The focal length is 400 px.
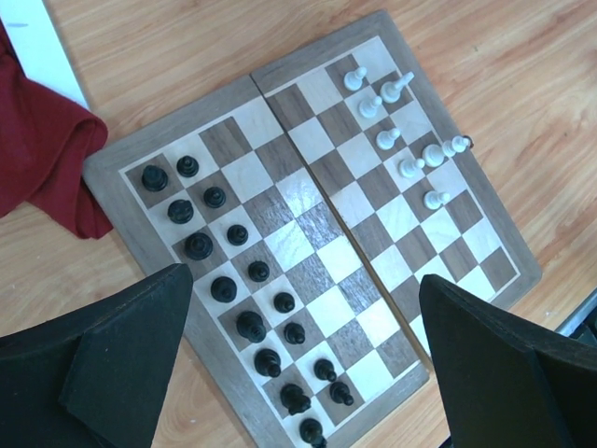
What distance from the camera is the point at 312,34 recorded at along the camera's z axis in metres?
0.362

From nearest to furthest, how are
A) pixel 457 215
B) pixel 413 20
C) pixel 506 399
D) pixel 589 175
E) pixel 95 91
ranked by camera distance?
pixel 506 399 < pixel 95 91 < pixel 457 215 < pixel 413 20 < pixel 589 175

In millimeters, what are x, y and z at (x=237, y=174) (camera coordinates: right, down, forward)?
(-46, -38, 306)

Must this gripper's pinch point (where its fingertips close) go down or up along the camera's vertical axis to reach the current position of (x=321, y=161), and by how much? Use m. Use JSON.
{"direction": "up", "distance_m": 0.070}

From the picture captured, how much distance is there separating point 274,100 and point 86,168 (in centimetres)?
14.6

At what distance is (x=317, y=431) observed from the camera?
0.973ft

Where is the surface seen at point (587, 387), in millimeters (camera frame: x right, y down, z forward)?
(44, 25, 59)

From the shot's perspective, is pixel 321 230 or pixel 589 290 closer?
pixel 321 230

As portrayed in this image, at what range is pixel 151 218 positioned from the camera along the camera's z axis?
0.288 metres

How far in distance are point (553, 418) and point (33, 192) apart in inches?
11.89

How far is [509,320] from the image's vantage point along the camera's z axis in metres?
0.095

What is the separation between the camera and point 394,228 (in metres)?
0.334

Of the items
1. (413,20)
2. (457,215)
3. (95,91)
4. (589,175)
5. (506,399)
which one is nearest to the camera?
(506,399)

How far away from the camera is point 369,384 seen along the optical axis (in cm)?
31.8

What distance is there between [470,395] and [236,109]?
26.3 centimetres

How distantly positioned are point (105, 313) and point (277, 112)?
0.816ft

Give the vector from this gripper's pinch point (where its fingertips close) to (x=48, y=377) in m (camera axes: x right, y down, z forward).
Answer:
(-0.045, 0.006, -0.080)

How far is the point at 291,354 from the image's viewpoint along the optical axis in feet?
1.001

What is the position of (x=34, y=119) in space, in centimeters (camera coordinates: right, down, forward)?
(-17.8, -7.1, 27.3)

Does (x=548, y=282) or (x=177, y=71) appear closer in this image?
(x=177, y=71)

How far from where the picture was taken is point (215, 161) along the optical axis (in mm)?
303

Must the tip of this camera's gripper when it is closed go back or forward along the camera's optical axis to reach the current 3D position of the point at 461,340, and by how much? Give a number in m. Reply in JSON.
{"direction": "back", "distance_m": 0.042}

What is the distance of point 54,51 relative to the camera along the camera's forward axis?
0.285m

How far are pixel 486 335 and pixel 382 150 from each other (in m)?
0.264

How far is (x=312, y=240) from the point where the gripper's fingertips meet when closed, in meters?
0.168

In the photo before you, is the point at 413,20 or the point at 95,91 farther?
the point at 413,20

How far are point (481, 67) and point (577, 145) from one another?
14.0 cm
